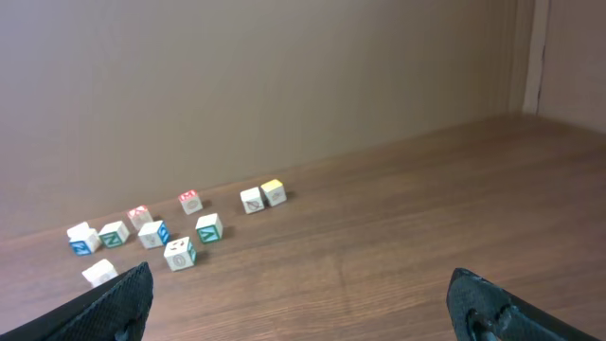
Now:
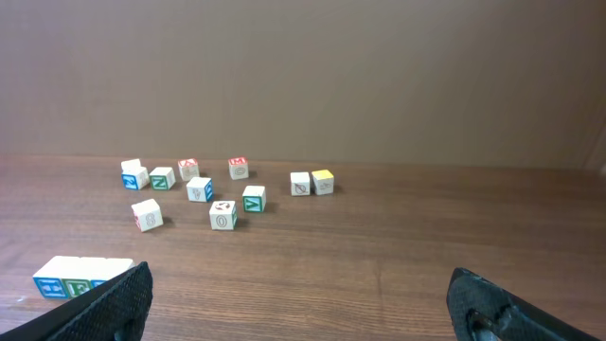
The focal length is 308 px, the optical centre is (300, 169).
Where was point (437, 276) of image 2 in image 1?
[394, 251]
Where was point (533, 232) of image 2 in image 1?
[473, 184]
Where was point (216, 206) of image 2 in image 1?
[170, 248]
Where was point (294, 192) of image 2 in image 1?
[248, 210]
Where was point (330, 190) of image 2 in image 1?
[283, 198]
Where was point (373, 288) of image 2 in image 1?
[336, 282]
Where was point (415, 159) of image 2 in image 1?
[359, 145]
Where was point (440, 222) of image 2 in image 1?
[390, 199]
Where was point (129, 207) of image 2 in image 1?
[81, 275]
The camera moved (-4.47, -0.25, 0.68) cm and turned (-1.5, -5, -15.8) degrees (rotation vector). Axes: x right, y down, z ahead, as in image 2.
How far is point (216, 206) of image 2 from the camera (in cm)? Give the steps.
In image 1: (170, 248)
Lens distortion: small
With the camera's turn undone = (170, 248) rotated by (1.5, 5, 15.8) degrees = (186, 204)
Disparity in x = 186 - 216 = -30 px
Pixels from centre = 186 - 300 = -114 px
Depth = (focal length · move right - pixels from centre · move ahead) / disparity = (308 · (-4.47) - (-114) · 0.68) / (-30) = (-1376.76 - (-77.52)) / (-30) = -1299.24 / (-30) = 43.3 cm
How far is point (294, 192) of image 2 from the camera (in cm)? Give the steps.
In image 1: (248, 210)
Lens distortion: small
With the camera's turn undone = (248, 210) rotated by (1.5, 5, 15.8) degrees = (267, 190)
Disparity in x = 267 - 294 = -27 px
Pixels from centre = 267 - 300 = -33 px
Depth = (focal length · move right - pixels from centre · move ahead) / disparity = (308 · (-4.47) - (-33) · 0.68) / (-27) = (-1376.76 - (-22.44)) / (-27) = -1354.32 / (-27) = 50.2 cm
